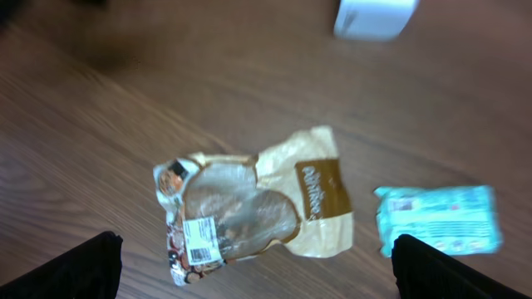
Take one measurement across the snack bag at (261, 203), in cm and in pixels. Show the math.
Physical span: about 21.2 cm
Opposite edges: (167, 222), (343, 188)
Span in the image = sqrt((343 - 167)^2 + (222 - 188)^2) = 179 px
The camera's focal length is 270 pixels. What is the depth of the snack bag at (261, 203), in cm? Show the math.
Distance = focal length * physical span / span in the image = 270 * 21.2 / 179 = 32.0 cm
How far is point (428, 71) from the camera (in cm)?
36.3
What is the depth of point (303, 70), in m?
0.369
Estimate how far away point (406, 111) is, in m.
0.354
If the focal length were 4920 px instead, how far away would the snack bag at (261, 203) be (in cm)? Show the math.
Distance = focal length * physical span / span in the image = 4920 * 21.2 / 179 = 582.7 cm
